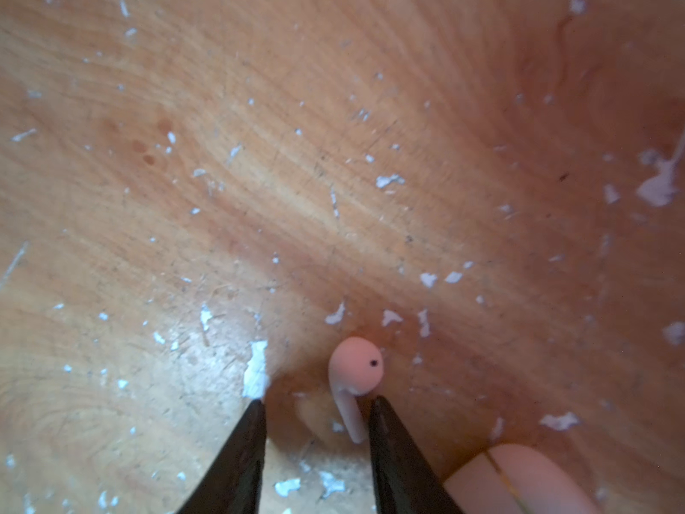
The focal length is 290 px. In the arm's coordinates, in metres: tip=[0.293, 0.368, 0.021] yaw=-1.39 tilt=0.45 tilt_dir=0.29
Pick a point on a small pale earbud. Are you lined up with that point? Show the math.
Small pale earbud: pixel (355, 363)
Going straight down, the gripper lands at: (322, 409)
Offset right in the image ≈ 0.011 m
Offset up in the image ≈ 0.016 m
Image right, in the arm's axes = (cos(yaw), sin(yaw)) = (cos(-1.39), sin(-1.39)) = (0.180, -0.984)
Image up, in the arm's axes = (-sin(yaw), cos(yaw)) = (0.984, 0.180)
Move = offset right × image right + offset up × image up = 0.011 × (0.180, -0.984) + 0.016 × (0.984, 0.180) = (0.018, -0.008) m
New position = tip + move = (0.293, 0.368) + (0.018, -0.008) = (0.311, 0.360) m
Length of the move = √(0.018² + (-0.008)²) = 0.01970 m
Lined up (within 0.02 m)? 0.01970 < 0.02, so yes
